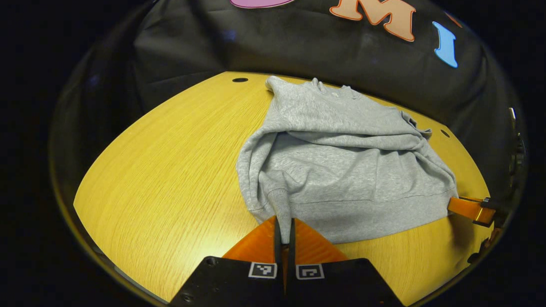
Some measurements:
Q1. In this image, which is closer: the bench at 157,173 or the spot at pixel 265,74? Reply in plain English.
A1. Comparing the bench at 157,173 and the spot at pixel 265,74, the smaller distance from the camera belongs to the bench at 157,173.

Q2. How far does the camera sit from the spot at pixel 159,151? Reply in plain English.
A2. The z-distance from the camera to the spot at pixel 159,151 is 20.2 cm.

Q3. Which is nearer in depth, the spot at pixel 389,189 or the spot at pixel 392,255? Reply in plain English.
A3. Of the spot at pixel 392,255 and the spot at pixel 389,189, the one nearer the lens is the spot at pixel 392,255.

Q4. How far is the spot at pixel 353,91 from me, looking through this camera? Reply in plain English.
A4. The spot at pixel 353,91 appears at a camera distance of 37.6 cm.

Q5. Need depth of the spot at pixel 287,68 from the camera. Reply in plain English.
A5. The distance from the camera to the spot at pixel 287,68 comes out to 48.3 cm.

